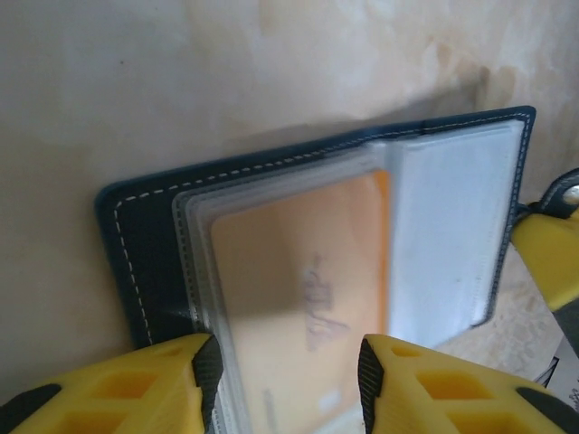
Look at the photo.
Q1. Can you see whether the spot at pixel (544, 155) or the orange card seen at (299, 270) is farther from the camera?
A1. the spot at pixel (544, 155)

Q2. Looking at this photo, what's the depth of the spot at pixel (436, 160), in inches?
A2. 4.5 inches

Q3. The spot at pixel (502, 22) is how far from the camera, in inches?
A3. 5.7 inches

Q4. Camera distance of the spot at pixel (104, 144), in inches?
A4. 2.6 inches

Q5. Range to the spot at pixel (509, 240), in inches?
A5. 6.5 inches

